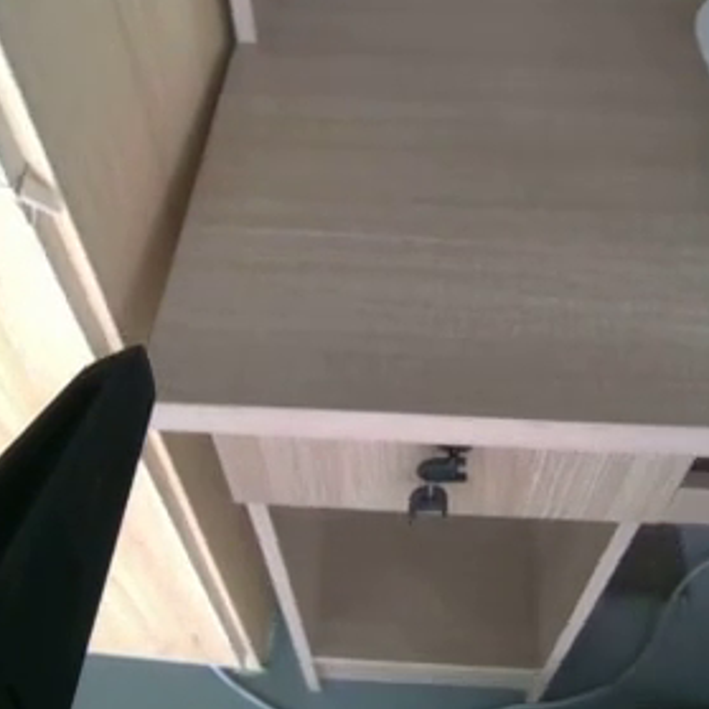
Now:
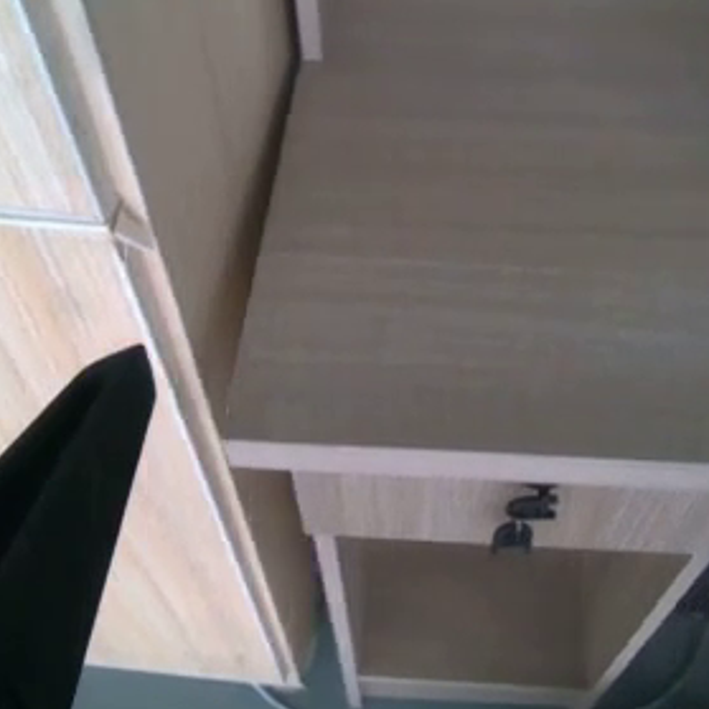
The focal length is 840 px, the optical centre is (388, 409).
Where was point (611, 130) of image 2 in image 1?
[536, 110]
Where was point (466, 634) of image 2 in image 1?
[421, 615]
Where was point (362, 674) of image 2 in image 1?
[317, 655]
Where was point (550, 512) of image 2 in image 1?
[460, 474]
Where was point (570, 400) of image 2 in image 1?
[478, 364]
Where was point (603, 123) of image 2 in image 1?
[529, 103]
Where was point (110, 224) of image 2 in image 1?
[15, 187]
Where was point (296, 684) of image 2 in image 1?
[254, 667]
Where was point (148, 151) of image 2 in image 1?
[54, 117]
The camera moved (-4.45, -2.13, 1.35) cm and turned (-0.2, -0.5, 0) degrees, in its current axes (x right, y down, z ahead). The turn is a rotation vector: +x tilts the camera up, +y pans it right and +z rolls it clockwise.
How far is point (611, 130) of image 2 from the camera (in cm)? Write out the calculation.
Match in image 1: (536, 110)
Lens distortion: small
Without the rotation = (536, 110) rotated by (0.2, 0.5, 0) degrees = (544, 106)
Parallax in x = 544 − 611 = -67 px
Pixels from centre = 544 − 388 = 156 px
Depth = (focal length × move right − pixels from centre × move ahead) ÷ parallax = (840 × (-4.45) − 156 × 1.35) ÷ (-67) = (-3738 − 210.6) ÷ (-67) = -3948.6 ÷ (-67) = 58.9 cm
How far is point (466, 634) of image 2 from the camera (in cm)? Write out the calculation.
Match in image 1: (421, 615)
Lens distortion: small
Without the rotation = (421, 615) rotated by (0.2, 0.5, 0) degrees = (428, 612)
Parallax in x = 428 − 466 = -38 px
Pixels from centre = 428 − 388 = 40 px
Depth = (focal length × move right − pixels from centre × move ahead) ÷ parallax = (840 × (-4.45) − 40 × 1.35) ÷ (-38) = (-3738 − 54) ÷ (-38) = -3792 ÷ (-38) = 99.8 cm
